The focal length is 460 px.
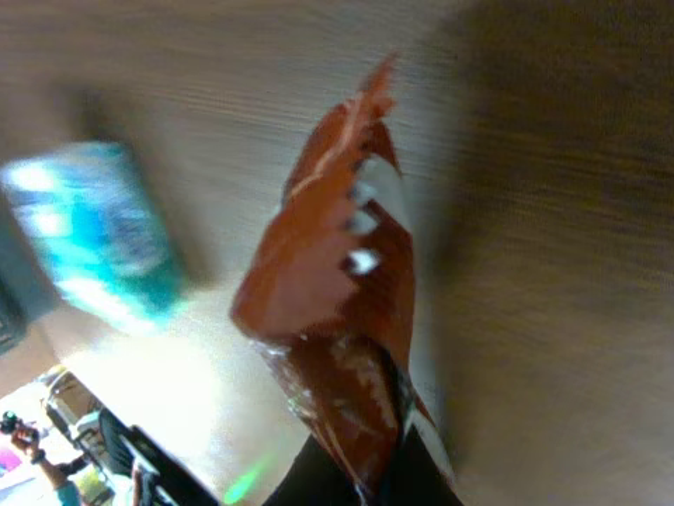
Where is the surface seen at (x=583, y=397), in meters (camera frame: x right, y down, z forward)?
(0.048, 0.028, 0.085)

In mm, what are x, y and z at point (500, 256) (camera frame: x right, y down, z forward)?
(30, 1, 81)

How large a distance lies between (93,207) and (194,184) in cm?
4.4

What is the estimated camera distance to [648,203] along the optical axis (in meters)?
0.060

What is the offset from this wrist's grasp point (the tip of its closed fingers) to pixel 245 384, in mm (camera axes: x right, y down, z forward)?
(-49, 28, 125)

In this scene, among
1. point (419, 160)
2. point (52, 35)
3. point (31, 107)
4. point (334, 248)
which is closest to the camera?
point (334, 248)

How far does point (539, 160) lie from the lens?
0.067 m

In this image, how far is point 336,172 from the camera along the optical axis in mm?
65

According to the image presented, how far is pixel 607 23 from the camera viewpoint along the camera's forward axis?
0.053 m

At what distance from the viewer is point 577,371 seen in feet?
0.272

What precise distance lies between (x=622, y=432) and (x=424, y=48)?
7.8 cm

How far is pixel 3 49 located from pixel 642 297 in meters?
0.251

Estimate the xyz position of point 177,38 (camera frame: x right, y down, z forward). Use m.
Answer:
(-0.039, -0.053, 0.114)

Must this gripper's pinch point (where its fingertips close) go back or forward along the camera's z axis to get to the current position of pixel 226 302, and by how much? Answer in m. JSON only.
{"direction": "forward", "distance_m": 0.086}

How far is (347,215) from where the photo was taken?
6.2cm

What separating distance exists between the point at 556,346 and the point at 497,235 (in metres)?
0.025

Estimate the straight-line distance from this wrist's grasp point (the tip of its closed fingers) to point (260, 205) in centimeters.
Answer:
6.4

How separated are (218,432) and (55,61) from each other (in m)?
0.240

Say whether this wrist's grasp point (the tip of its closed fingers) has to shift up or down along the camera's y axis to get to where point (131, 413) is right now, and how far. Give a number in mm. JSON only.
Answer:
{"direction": "down", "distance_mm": 166}

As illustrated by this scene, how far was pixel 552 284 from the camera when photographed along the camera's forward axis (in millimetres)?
77

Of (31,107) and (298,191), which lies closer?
(298,191)

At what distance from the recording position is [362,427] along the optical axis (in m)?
0.062

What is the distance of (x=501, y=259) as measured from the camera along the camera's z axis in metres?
0.081

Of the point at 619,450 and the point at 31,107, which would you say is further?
the point at 31,107

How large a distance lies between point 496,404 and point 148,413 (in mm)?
472

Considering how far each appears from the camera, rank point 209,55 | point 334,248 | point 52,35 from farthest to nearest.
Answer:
point 52,35, point 209,55, point 334,248
